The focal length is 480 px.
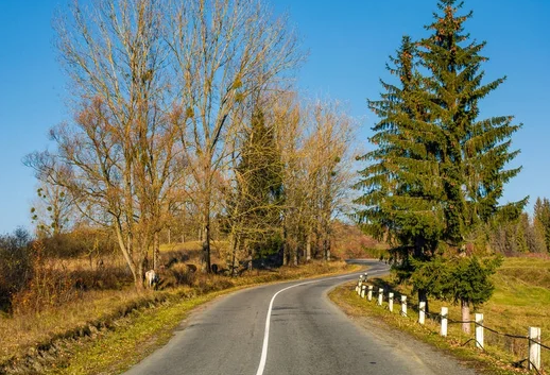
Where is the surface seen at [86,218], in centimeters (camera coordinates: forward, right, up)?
(2450, -940, -153)

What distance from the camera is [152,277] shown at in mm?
25215

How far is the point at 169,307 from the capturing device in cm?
2176

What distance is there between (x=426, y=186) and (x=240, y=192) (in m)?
14.7

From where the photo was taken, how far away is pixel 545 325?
30753 mm

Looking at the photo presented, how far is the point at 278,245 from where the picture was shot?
50.5 metres

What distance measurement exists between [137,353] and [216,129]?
2114cm

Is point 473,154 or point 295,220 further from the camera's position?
point 295,220

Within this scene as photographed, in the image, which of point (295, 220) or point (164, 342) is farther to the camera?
point (295, 220)

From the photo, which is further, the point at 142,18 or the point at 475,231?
the point at 142,18

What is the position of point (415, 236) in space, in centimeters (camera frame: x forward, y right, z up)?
(2352, 691, -240)

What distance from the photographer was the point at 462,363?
973 cm

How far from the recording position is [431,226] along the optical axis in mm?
19831

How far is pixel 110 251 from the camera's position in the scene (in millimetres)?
29882

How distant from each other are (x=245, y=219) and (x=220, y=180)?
3504 millimetres

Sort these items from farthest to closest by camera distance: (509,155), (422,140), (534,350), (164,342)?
(422,140) → (509,155) → (164,342) → (534,350)

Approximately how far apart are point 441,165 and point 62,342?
1511 centimetres

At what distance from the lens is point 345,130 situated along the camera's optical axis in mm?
48309

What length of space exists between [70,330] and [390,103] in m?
19.4

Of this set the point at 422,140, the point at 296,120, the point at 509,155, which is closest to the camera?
the point at 509,155

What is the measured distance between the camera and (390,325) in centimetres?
1580

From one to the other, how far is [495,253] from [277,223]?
21460 mm

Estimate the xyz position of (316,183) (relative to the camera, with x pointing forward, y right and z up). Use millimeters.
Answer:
(48475, 4226, 430)
